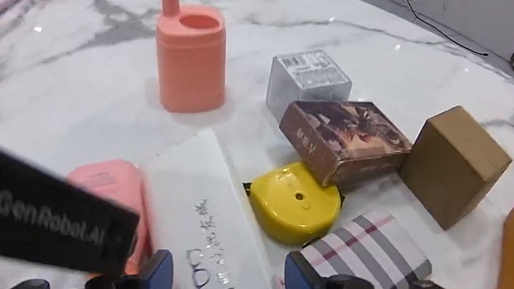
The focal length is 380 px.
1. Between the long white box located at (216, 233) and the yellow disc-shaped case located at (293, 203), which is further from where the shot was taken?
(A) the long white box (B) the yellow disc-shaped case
B
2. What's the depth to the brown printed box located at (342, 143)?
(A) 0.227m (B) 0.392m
A
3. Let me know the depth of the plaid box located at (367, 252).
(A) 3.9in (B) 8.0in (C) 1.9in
B
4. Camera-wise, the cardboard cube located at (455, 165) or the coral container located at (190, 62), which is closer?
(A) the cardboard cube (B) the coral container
A
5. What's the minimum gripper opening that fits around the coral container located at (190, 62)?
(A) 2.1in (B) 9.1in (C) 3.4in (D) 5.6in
A
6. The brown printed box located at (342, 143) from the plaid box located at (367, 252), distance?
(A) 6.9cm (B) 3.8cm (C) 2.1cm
A
